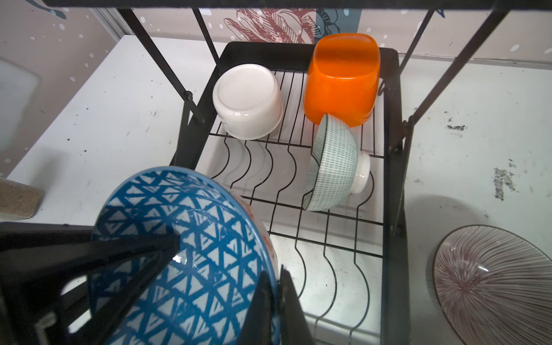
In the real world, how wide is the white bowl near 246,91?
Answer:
Maybe 94 millimetres.
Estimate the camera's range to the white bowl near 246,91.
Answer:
That's 285 millimetres.
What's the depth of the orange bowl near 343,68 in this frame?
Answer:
I'd say 245 millimetres.
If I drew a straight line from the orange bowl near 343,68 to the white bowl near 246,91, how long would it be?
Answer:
It's about 136 millimetres.
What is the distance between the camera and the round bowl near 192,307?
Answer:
It's roughly 136 millimetres from the lens.
